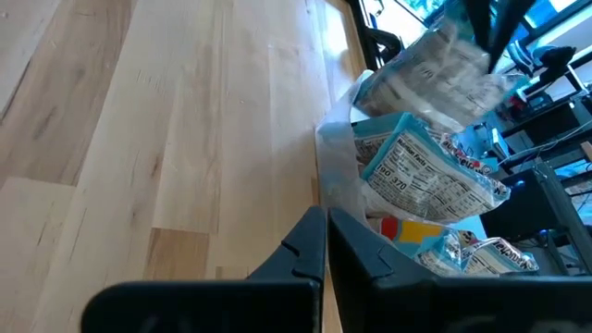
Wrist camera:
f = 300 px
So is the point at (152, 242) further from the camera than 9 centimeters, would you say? Yes.
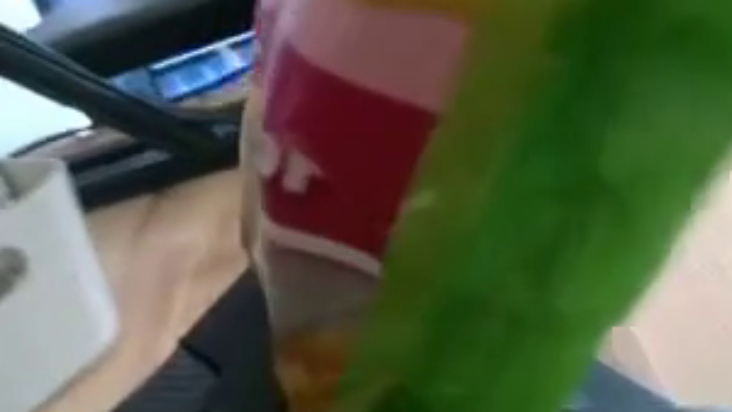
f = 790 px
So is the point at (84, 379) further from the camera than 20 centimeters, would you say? Yes.
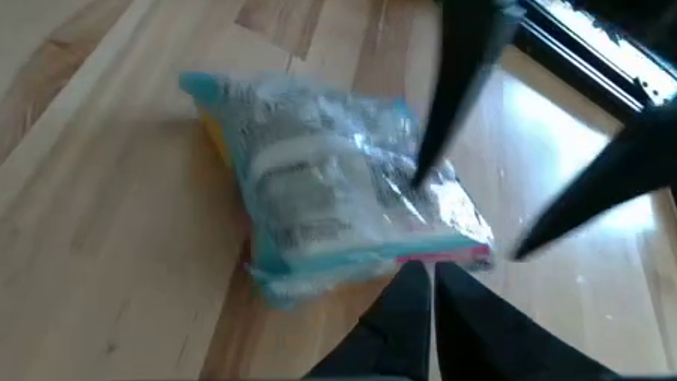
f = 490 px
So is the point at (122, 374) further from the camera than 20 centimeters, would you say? No.
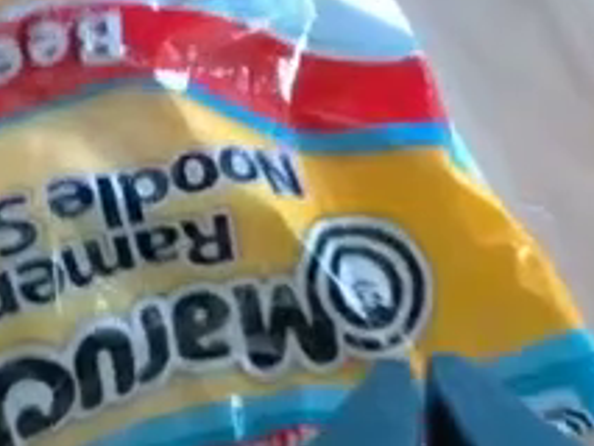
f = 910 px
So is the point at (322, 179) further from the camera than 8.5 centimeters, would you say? Yes.
